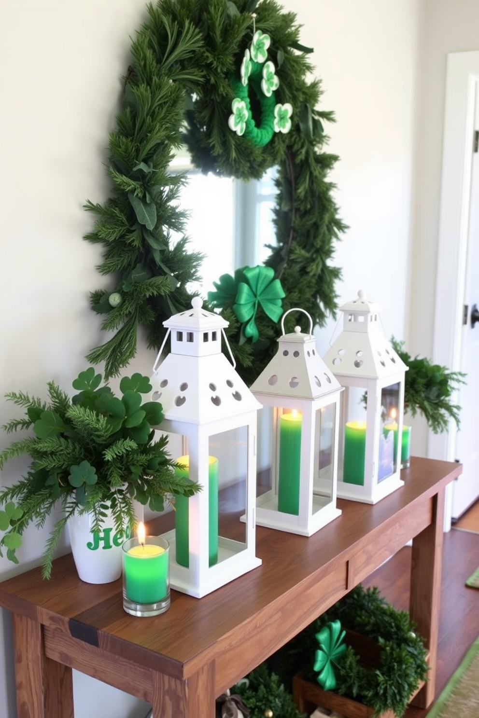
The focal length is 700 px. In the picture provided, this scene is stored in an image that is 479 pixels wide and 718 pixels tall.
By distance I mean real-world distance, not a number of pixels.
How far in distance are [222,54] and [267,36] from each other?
7.5 inches

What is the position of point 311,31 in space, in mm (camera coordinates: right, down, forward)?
(204, -928, 1981)

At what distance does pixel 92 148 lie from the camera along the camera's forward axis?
129cm

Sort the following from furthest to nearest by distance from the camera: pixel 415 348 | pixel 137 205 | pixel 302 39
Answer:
pixel 415 348
pixel 302 39
pixel 137 205

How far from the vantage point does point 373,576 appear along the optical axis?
2.71m

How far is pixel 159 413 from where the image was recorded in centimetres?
114

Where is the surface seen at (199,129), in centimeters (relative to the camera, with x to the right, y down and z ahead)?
(-9, -50, 151)

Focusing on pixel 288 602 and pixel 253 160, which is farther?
pixel 253 160

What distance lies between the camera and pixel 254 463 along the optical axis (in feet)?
4.17

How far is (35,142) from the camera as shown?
119 centimetres

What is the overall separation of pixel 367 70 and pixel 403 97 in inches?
16.0

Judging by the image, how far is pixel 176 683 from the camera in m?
1.00

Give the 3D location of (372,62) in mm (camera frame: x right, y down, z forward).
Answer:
(446, -1000, 2355)

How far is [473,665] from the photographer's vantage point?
2.15m

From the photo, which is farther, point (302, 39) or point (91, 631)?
point (302, 39)

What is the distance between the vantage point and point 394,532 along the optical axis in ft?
5.39

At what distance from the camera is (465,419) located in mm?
3180

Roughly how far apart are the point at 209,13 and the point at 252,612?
1132 millimetres

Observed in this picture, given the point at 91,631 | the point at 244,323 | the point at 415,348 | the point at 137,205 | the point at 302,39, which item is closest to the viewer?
the point at 91,631

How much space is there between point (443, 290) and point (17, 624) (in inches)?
88.8

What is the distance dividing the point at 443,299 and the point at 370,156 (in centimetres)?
81

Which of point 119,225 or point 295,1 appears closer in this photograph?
point 119,225

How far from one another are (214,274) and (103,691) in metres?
0.93
